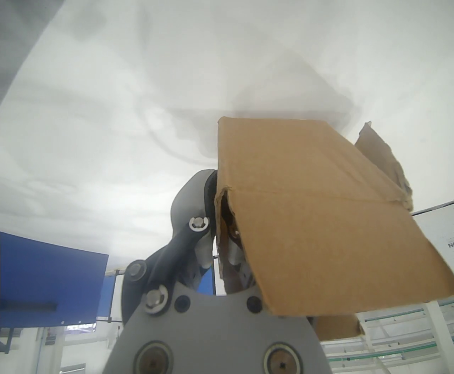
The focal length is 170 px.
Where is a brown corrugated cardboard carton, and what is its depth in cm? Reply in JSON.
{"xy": [331, 242], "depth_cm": 6.9}
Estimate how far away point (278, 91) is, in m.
0.123
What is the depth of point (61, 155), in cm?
15.8
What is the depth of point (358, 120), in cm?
15.0
